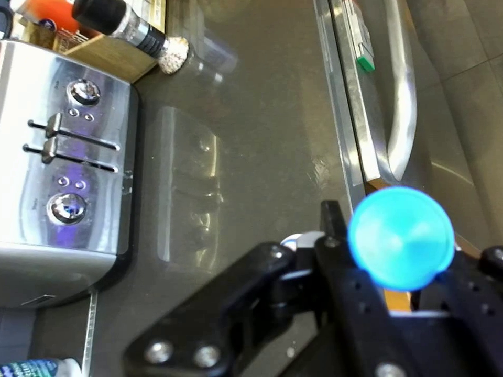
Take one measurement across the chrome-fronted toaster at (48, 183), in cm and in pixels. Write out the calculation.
Real size: about 33.8 cm
Edge pixels: (48, 51), (48, 304)
Size in pixels = 304 - 51 = 253 px
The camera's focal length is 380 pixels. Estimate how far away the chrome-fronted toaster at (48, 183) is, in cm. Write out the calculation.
Distance = focal length * real size / size in pixels = 380 * 33.8 / 253 = 50.8 cm
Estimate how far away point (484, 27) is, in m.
1.23
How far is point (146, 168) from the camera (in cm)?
55.4
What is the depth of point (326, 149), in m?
0.37
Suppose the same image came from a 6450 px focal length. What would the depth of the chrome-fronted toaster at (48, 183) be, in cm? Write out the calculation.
Distance = focal length * real size / size in pixels = 6450 * 33.8 / 253 = 861.7 cm
